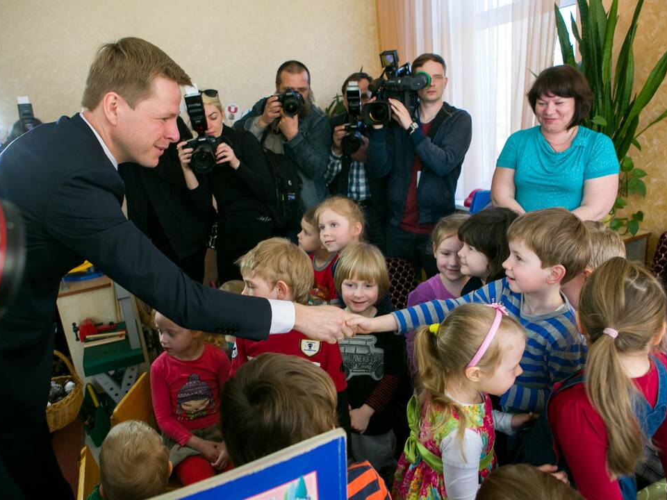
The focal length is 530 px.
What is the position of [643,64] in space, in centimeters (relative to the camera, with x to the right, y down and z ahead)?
(170, -102, 294)

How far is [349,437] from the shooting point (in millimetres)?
1750

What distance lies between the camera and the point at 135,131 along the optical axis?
4.28 feet

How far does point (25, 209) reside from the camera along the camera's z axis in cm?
116

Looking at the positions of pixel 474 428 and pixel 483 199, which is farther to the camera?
pixel 483 199

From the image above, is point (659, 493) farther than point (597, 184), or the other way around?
point (597, 184)

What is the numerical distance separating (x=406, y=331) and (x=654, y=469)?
787 mm

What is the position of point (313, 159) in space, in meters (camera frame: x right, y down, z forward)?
(-0.11, -0.50, 2.92)

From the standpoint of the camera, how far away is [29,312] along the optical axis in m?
1.22

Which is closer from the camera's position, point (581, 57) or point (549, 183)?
point (549, 183)

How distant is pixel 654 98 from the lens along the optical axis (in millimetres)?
2917

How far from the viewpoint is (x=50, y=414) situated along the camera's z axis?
255 cm

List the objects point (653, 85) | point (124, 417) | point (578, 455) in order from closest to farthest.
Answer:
point (578, 455), point (124, 417), point (653, 85)

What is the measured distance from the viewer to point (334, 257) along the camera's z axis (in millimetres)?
2360

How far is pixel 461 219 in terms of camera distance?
2001 millimetres

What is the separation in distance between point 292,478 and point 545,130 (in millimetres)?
2099

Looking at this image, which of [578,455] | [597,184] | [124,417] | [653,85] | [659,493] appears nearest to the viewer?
[578,455]

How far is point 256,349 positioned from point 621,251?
1238 mm

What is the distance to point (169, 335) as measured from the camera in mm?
1760

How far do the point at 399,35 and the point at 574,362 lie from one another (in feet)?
12.3

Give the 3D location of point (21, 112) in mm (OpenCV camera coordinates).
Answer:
(-1653, -730, 2757)

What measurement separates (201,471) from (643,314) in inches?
51.9

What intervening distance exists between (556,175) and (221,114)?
1617mm
